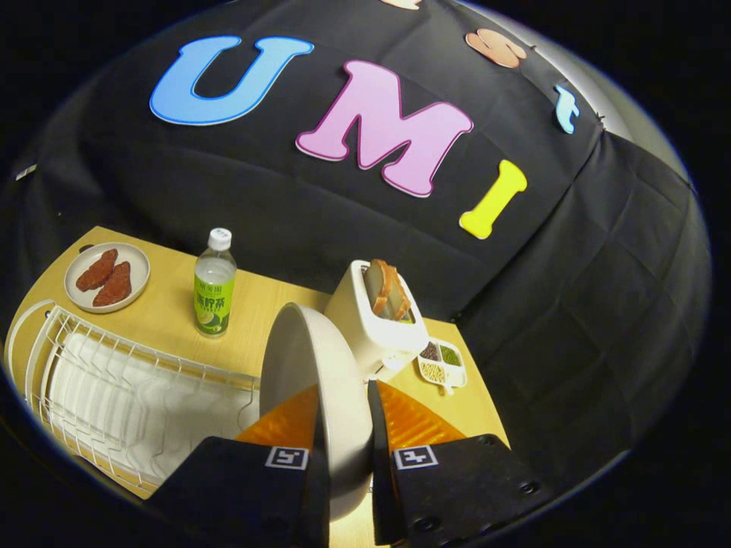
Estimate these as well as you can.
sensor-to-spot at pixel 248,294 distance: 47.1 cm
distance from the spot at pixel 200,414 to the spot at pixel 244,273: 36.9 cm
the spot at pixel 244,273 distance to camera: 51.7 cm
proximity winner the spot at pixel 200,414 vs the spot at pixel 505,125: the spot at pixel 200,414
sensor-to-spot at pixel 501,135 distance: 49.8 cm
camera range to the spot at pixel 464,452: 5.7 cm
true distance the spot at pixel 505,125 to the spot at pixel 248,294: 81.5 cm
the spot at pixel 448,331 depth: 69.2 cm
